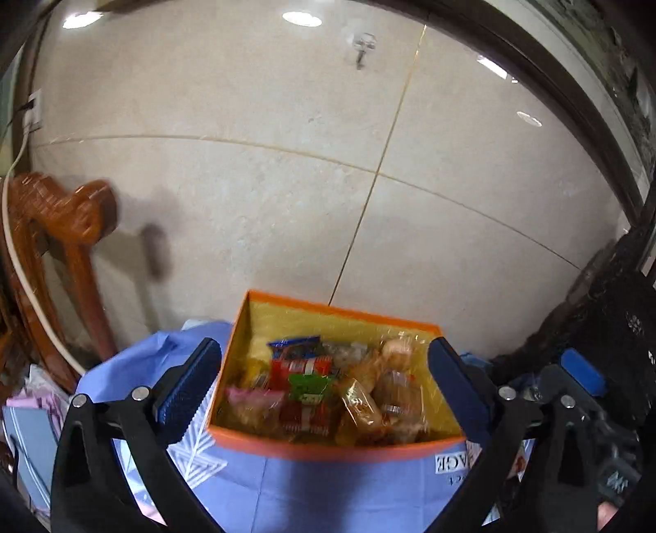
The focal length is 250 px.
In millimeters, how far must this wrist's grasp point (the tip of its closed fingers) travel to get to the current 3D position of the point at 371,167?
207

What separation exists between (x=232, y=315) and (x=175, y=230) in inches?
7.01

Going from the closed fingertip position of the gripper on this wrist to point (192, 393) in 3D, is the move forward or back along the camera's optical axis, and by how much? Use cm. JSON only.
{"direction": "back", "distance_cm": 5.6}

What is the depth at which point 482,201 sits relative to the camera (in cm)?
27.8

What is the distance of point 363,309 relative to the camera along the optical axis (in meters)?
0.398

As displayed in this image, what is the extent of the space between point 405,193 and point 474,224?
11.5 cm

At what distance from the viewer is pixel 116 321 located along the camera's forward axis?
18.27 inches

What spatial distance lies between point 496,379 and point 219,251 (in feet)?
1.897

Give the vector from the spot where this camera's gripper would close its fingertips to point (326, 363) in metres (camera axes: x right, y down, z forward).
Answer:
(0.002, 0.106, 0.230)

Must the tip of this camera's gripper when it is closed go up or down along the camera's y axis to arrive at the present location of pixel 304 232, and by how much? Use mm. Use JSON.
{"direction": "up", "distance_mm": 82}

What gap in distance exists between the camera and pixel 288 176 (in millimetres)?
273

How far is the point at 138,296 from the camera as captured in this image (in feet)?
1.323

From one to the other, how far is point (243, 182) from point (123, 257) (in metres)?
0.286

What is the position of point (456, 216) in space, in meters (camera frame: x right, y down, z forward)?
(0.173, -0.070, 0.294)

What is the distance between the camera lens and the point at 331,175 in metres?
0.271

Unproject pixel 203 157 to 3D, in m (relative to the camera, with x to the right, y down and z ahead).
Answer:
(-0.146, -0.135, 0.255)

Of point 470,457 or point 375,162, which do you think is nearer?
point 375,162

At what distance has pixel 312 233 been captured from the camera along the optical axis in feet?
1.042

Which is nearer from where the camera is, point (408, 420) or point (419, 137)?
point (419, 137)

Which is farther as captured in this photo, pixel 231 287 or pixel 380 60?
pixel 231 287

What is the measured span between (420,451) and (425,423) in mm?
91

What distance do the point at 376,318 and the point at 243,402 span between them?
0.798 feet

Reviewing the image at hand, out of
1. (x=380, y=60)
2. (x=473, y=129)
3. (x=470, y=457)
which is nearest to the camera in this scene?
(x=380, y=60)

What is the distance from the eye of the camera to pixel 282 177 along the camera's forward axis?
0.273 meters

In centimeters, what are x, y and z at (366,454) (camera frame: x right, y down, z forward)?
(5.1, 22.2, 24.3)

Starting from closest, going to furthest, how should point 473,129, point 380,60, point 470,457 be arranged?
point 380,60
point 473,129
point 470,457

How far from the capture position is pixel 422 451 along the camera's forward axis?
0.845 feet
